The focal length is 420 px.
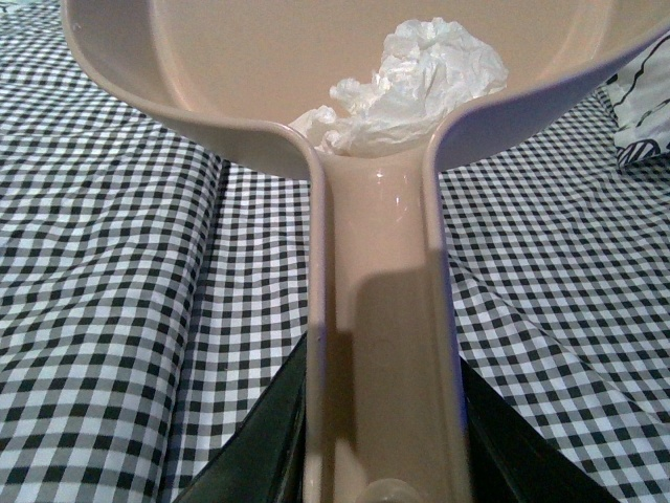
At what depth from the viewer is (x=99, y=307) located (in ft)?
1.157

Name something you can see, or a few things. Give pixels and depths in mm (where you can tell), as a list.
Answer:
- pinkish dustpan (262, 63): 182 mm
- trash (409, 80)

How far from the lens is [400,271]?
9.3 cm

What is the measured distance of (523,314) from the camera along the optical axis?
1.475ft

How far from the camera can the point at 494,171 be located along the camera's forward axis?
0.659 metres

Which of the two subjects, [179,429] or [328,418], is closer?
[328,418]

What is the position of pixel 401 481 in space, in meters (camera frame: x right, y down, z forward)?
(0.012, 0.041, 0.075)

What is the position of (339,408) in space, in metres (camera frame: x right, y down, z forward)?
(0.001, 0.030, 0.082)

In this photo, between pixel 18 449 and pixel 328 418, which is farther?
pixel 18 449

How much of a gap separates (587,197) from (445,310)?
65.2cm

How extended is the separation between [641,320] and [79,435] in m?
0.538

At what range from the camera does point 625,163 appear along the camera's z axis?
2.131ft

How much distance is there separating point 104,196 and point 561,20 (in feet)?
1.502

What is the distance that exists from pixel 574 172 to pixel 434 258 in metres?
0.700

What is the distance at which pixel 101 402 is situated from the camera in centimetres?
29.3

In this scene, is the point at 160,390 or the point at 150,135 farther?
the point at 150,135

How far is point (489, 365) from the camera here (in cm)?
40.8

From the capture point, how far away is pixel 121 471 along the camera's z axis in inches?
10.77
